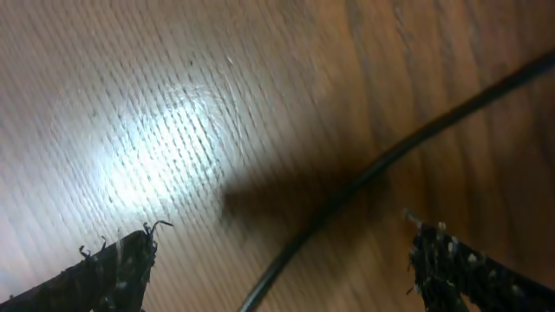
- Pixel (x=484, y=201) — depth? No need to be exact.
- ~4 in
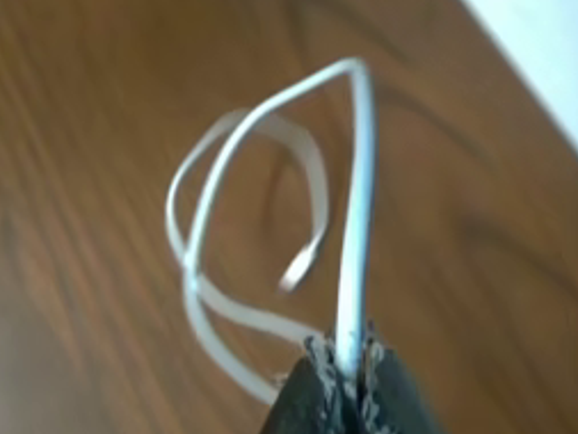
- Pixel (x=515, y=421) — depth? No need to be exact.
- ~18 in
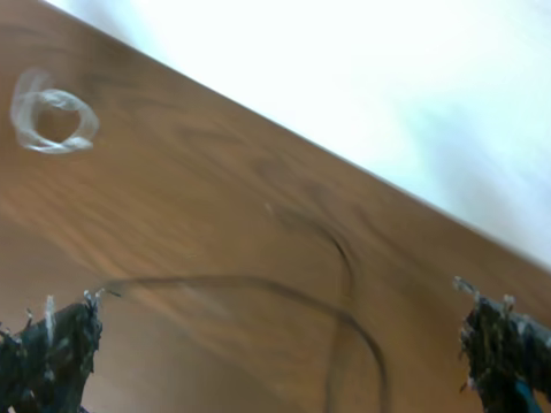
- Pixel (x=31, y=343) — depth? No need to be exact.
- ~3 in
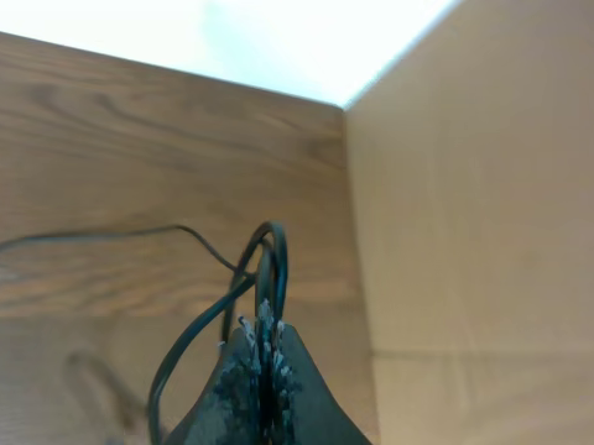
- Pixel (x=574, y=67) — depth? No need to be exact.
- ~15 in
